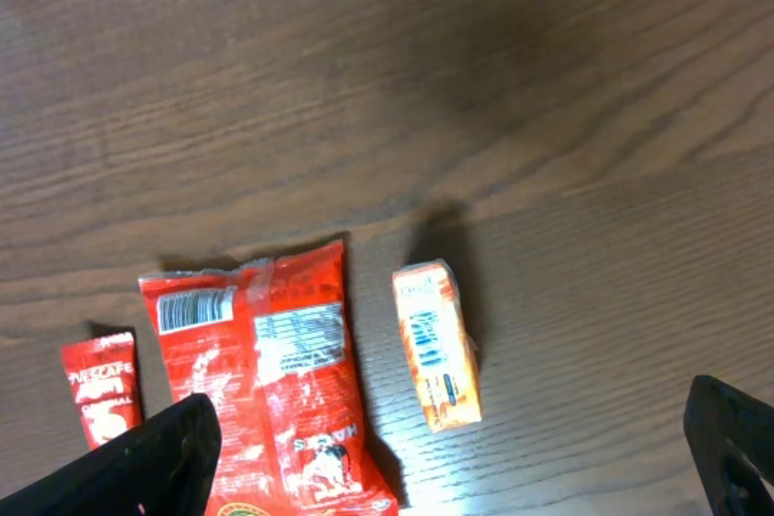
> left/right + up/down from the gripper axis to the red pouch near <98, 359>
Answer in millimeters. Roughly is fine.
193 to the left; 89 down
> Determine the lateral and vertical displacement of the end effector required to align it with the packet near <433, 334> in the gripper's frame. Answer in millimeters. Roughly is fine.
4 to the left; 47 down
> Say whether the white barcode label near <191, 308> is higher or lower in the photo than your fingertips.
higher
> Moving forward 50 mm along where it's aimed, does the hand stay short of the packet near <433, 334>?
yep
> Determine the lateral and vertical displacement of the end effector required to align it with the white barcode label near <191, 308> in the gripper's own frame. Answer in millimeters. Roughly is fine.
127 to the left; 51 down
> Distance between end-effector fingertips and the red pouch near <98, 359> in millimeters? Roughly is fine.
253
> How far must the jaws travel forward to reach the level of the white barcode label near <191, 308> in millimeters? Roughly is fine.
130
